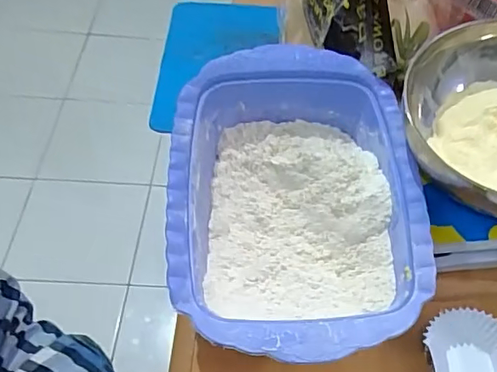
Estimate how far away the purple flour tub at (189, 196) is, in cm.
39.5
